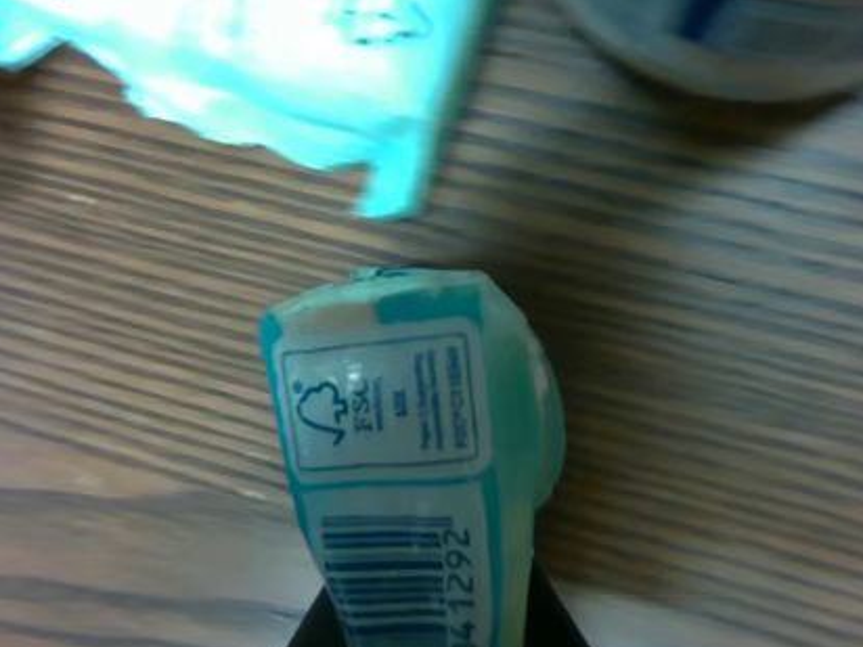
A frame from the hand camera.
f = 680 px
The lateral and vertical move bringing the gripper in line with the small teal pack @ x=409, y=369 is 0.004 meters left and 0.043 meters up.
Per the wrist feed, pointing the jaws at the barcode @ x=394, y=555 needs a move up.
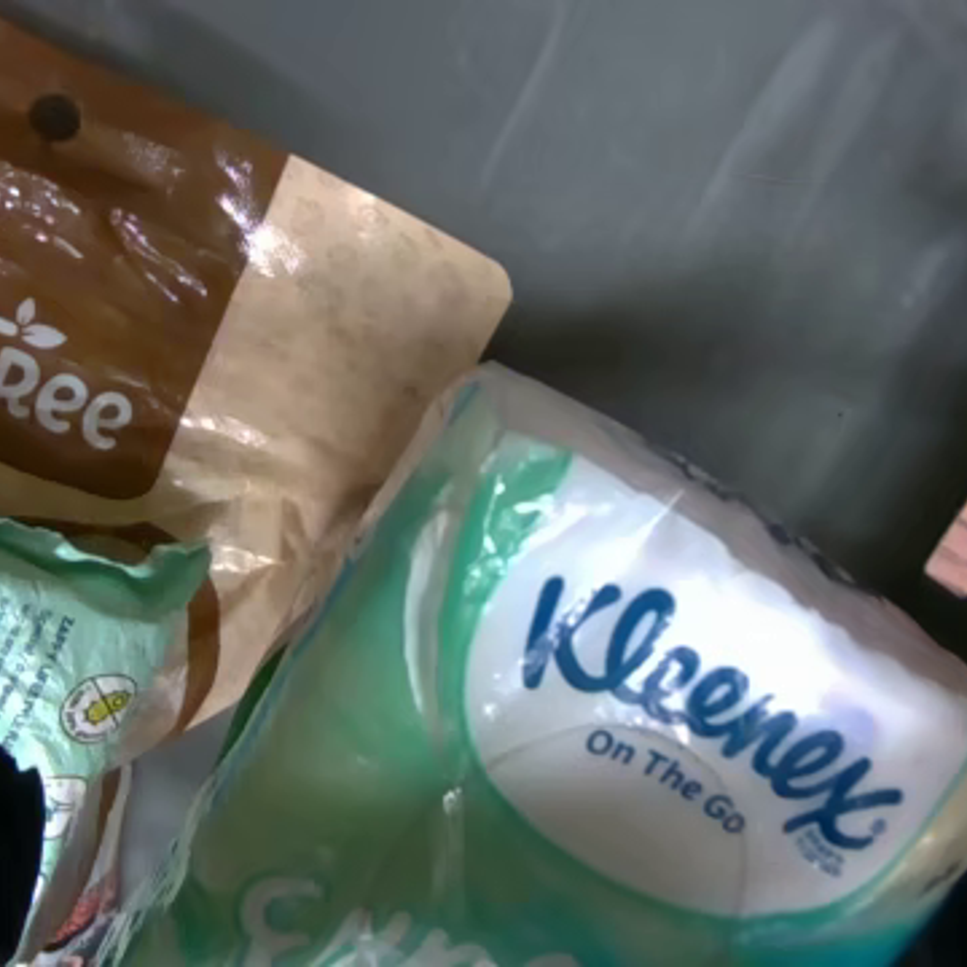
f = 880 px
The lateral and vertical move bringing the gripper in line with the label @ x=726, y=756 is 0.022 meters right and 0.025 meters up.
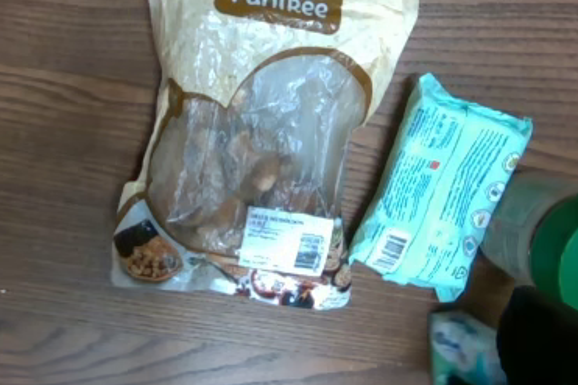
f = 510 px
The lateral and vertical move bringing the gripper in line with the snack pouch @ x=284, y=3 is 0.030 meters right and 0.015 meters up.
